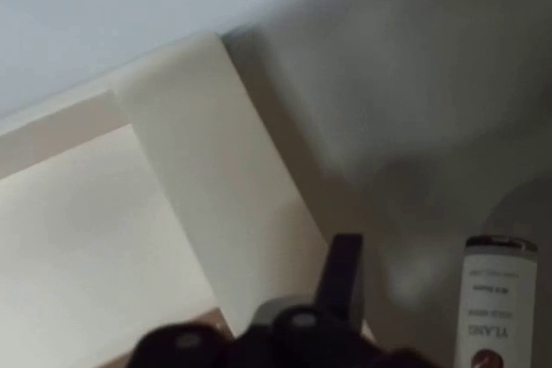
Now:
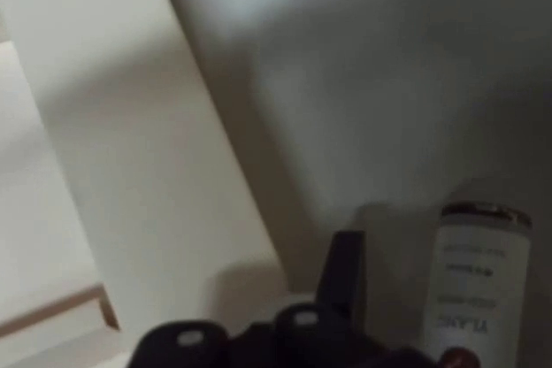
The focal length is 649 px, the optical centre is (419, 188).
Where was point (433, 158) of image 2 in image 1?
[456, 197]
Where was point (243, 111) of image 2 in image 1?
[303, 170]
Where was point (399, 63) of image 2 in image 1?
[423, 121]
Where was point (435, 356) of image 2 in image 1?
[466, 359]
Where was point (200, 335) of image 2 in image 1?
on the gripper
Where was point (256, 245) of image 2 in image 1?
hidden
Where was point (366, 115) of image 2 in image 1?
[400, 166]
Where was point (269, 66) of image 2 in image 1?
[320, 132]
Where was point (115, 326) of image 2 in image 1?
hidden
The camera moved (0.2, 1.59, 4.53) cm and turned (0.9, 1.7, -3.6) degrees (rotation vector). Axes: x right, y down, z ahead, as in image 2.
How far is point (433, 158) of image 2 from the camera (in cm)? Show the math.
In image 1: (456, 197)
Lens distortion: small
With the camera's turn undone = (456, 197) rotated by (-0.9, -1.7, 3.6) degrees = (436, 209)
Parallax in y = 209 - 158 = 51 px
Pixels from centre = 209 - 188 = 21 px
Depth = (focal length · move down - pixels from centre · move ahead) / parallax = (649 · 1.59 - 21 · 4.53) / 51 = (1031.91 - 95.13) / 51 = 936.78 / 51 = 18.4 cm
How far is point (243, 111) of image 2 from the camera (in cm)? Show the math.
In image 1: (303, 170)
Lens distortion: small
With the camera's turn undone = (303, 170) rotated by (-0.9, -1.7, 3.6) degrees = (284, 172)
Parallax in y = 172 - 111 = 61 px
Pixels from centre = 172 - 188 = -16 px
Depth = (focal length · move down - pixels from centre · move ahead) / parallax = (649 · 1.59 - (-16) · 4.53) / 61 = (1031.91 - (-72.48)) / 61 = 1104.39 / 61 = 18.1 cm
